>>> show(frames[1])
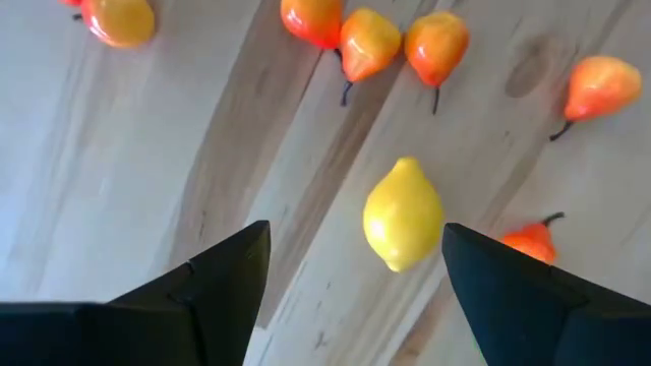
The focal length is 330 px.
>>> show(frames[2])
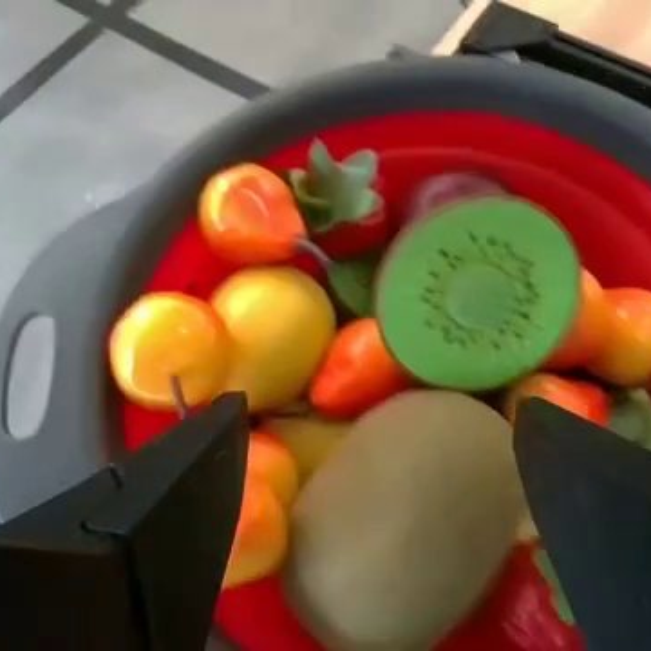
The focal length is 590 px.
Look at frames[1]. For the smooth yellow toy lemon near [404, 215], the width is 4.6 centimeters.
